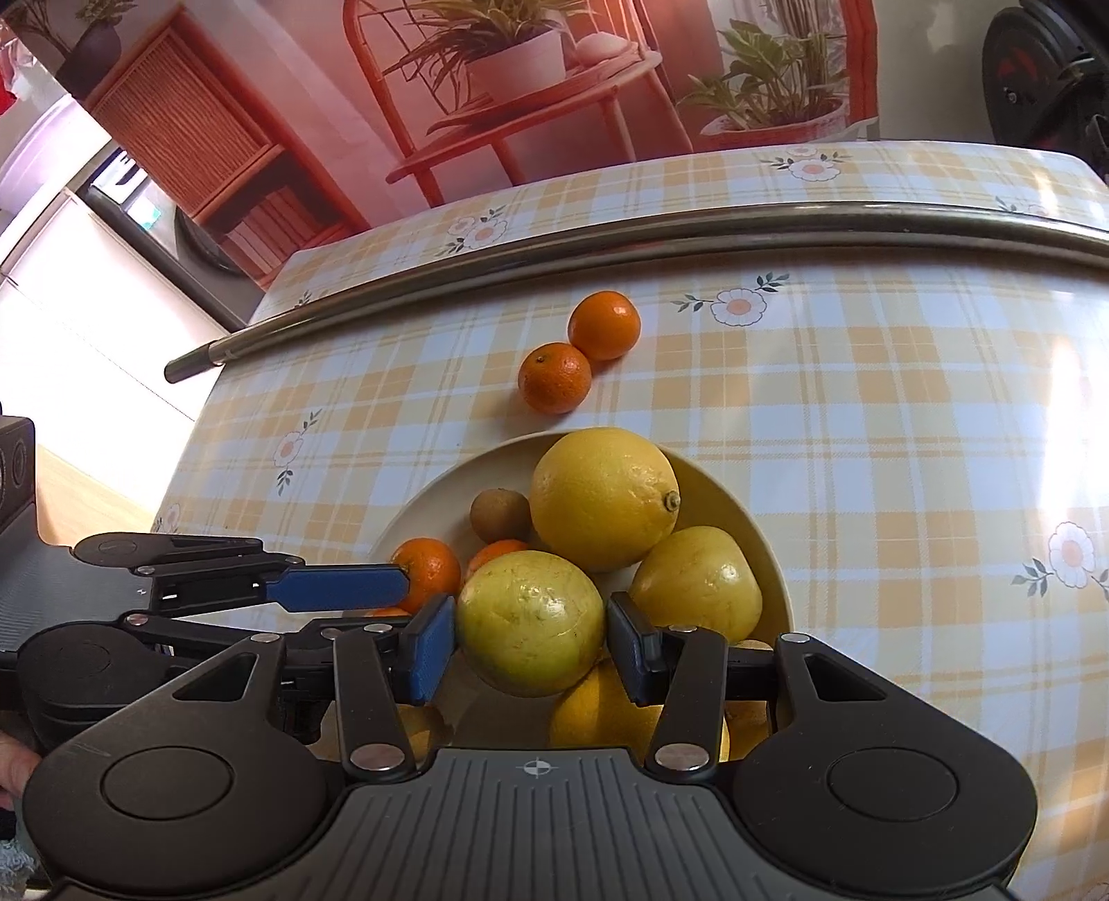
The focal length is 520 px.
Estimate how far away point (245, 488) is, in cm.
36.1
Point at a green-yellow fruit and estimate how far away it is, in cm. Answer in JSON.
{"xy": [694, 580], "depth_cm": 16.0}
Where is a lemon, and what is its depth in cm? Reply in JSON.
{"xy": [606, 498], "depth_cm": 17.5}
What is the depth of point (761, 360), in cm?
23.5
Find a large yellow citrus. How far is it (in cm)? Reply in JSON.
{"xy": [595, 714], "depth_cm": 12.4}
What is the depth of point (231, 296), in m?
1.18
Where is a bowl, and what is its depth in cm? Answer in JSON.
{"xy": [483, 717], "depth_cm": 20.7}
